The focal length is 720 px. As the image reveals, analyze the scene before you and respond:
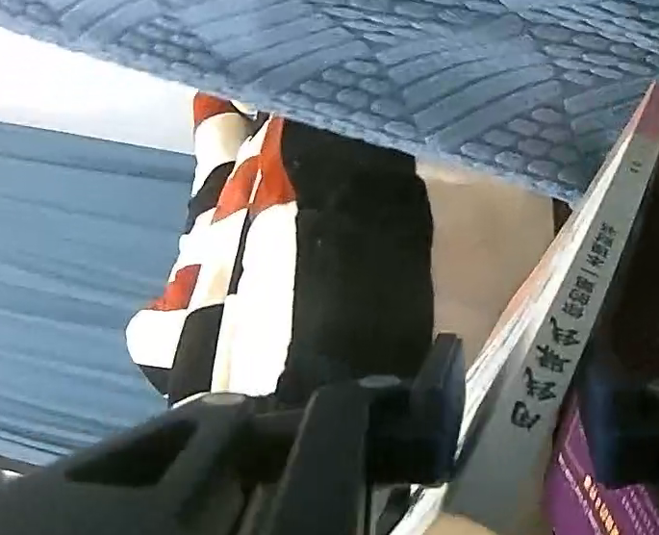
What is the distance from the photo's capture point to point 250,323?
424 millimetres

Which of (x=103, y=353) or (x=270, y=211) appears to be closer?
(x=270, y=211)

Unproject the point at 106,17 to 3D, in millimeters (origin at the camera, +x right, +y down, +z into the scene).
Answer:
(-99, -101, 282)

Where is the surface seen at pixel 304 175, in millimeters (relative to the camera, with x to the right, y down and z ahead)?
(-13, -47, 369)

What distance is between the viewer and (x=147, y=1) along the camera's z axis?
0.859 ft

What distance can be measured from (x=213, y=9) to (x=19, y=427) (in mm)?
2751

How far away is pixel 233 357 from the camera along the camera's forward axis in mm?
451

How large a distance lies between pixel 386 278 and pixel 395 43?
0.126 meters

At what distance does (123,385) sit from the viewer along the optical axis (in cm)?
270.6

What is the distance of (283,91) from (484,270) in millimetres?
124

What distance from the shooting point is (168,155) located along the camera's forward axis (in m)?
2.938

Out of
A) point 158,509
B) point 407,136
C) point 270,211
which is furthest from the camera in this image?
point 270,211

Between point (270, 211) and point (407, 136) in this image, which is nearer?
point (407, 136)

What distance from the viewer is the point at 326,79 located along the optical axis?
282 mm

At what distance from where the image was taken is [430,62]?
0.254 m

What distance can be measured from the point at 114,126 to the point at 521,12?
285.9 cm

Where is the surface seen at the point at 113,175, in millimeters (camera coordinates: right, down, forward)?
(-920, -357, 2900)

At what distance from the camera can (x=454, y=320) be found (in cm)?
33.0

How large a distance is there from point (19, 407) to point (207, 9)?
2.745 meters

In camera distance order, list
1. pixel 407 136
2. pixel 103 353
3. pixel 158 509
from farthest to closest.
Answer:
pixel 103 353 > pixel 407 136 > pixel 158 509

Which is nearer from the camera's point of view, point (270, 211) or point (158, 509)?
point (158, 509)

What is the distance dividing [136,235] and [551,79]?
8.994 feet

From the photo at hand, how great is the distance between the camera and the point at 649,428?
0.283ft
